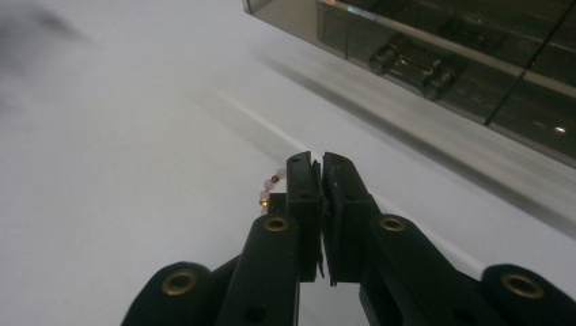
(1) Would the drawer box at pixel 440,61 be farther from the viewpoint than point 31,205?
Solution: nope
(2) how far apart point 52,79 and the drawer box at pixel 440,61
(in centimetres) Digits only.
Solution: 31.6
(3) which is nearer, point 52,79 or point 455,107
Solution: point 455,107
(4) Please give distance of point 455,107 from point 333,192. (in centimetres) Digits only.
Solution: 7.9
